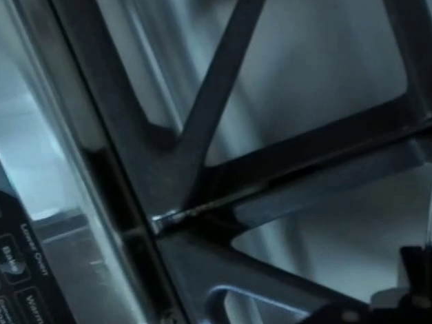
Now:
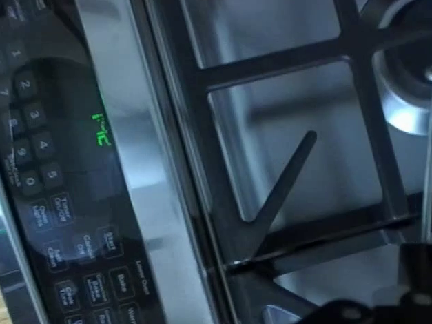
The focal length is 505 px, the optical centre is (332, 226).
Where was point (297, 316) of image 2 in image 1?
[272, 300]
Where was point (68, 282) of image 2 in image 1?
out of view
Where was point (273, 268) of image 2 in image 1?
[235, 220]
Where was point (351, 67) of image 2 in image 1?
out of view
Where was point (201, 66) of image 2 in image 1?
out of view
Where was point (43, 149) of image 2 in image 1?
out of view
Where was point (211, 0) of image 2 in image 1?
out of view
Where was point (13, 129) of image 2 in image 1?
out of view
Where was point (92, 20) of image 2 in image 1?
out of view
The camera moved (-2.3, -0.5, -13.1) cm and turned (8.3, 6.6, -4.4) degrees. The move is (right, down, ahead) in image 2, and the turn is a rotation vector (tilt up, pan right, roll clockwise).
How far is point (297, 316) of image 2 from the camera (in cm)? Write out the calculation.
Same point in image 1: (272, 300)
Lens distortion: small
Corrected for the turn = (272, 300) rotated by (-8.3, -6.6, 4.4) degrees = (200, 372)
Parallax in x = 200 − 297 = -97 px
Pixels from centre = 200 − 332 = -132 px
Depth = (focal length × move right − pixels from centre × move ahead) ÷ parallax = (505 × (-2.3) − (-132) × (-13.1)) ÷ (-97) = (-1161.5 − 1729.2) ÷ (-97) = -2890.7 ÷ (-97) = 29.8 cm
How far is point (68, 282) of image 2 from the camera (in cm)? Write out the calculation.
Same point in image 1: out of view, so can't triangulate
Estimated depth ≈ 32.4 cm
